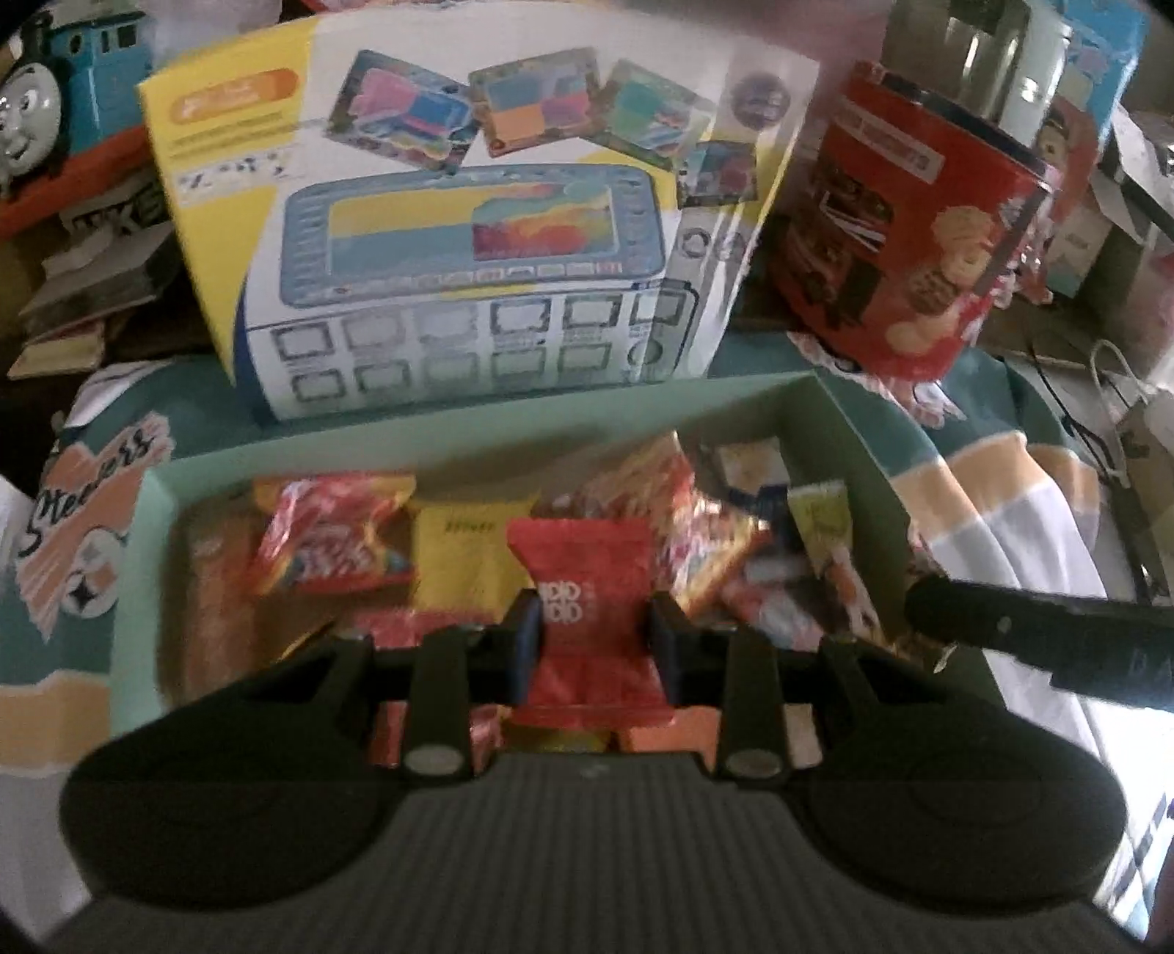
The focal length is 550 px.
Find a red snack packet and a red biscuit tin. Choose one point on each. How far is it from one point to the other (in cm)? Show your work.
Red snack packet: at (596, 677), depth ≈ 13.8 cm
Red biscuit tin: at (919, 207), depth ≈ 28.8 cm
Gap in the image plane ≈ 31.9 cm
Depth gap = 28.8 − 13.8 = 15.0 cm
Straight-line distance = √(gap in the image plane² + depth gap²) = √(31.9² + 15.0²) = 35.3 cm
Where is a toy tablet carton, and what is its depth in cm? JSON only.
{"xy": [417, 203], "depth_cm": 22.1}
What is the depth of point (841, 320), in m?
0.380
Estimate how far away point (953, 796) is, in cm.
4.6
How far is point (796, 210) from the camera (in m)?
0.396
